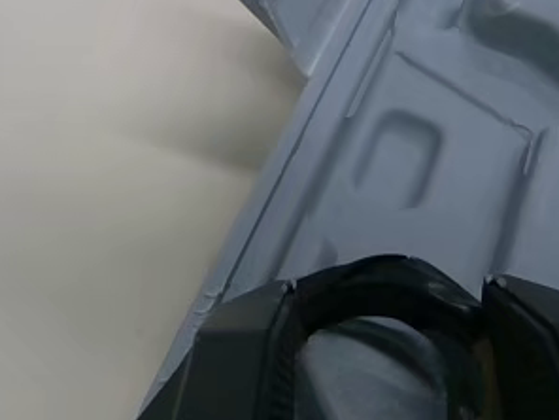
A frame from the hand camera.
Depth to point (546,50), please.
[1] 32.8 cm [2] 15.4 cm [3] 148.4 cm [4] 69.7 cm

2

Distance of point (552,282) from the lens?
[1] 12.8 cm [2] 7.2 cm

1

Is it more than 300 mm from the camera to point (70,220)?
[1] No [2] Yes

1

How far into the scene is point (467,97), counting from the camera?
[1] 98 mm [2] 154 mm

2

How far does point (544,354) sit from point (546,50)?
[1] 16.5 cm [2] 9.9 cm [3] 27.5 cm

2

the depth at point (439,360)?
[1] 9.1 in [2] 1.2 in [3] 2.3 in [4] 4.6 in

4

